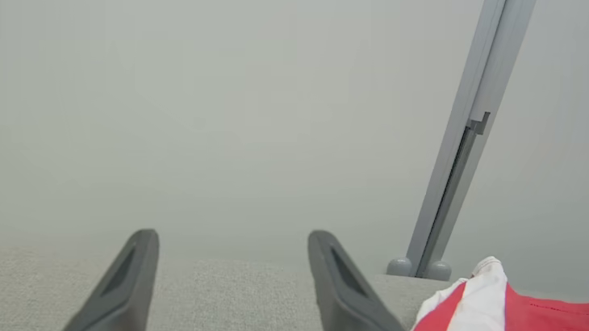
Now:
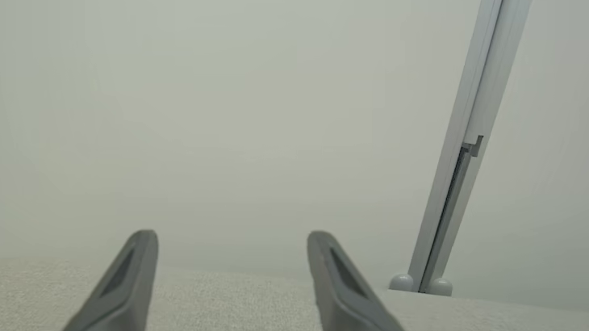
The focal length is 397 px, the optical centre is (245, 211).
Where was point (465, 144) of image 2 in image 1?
[470, 123]
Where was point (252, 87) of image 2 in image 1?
[245, 56]
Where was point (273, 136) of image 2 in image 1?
[268, 110]
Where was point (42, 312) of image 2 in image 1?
[14, 308]
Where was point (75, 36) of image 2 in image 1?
out of view
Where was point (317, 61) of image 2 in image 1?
[317, 28]
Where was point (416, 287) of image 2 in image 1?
[414, 270]
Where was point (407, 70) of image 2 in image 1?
[413, 40]
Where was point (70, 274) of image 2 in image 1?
[47, 263]
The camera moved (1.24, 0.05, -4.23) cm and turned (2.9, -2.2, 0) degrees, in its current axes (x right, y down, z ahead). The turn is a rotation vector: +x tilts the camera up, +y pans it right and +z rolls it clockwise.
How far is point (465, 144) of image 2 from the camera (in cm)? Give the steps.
Match in image 1: (470, 123)
Lens distortion: small
Corrected for the turn = (470, 123) rotated by (-2.9, 2.2, 0) degrees = (488, 142)
Disparity in x = 488 - 465 = 23 px
Pixels from centre = 488 - 245 = 243 px
Depth = (focal length * move right - pixels from centre * move ahead) / disparity = (397 * 1.24 - 243 * (-4.23)) / 23 = (492.28 - (-1027.89)) / 23 = 1520.17 / 23 = 66.1 cm
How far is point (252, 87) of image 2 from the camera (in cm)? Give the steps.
Match in image 1: (245, 56)
Lens distortion: small
Corrected for the turn = (245, 56) rotated by (-2.9, 2.2, 0) degrees = (260, 79)
Disparity in x = 260 - 252 = 8 px, too small to triangulate
Depth by eye: about 64.2 cm
